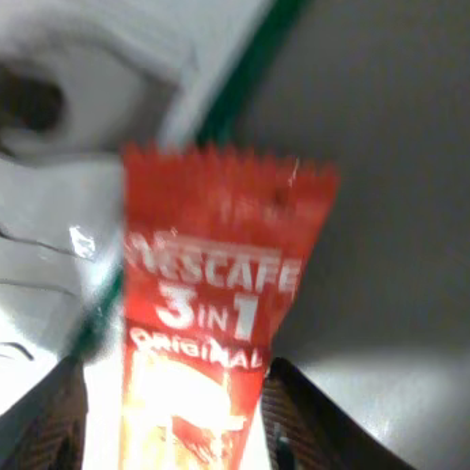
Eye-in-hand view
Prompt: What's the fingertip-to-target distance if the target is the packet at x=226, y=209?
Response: 4.4 cm

